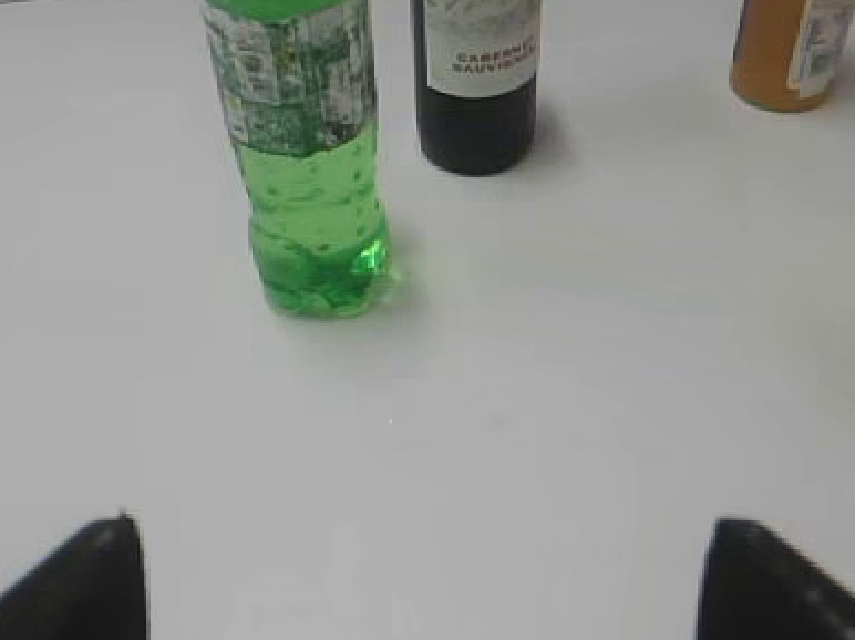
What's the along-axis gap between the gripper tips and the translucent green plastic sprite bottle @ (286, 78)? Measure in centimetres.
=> Roughly 29.5 cm
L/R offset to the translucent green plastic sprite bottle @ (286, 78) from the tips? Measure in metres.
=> 0.045 m to the left
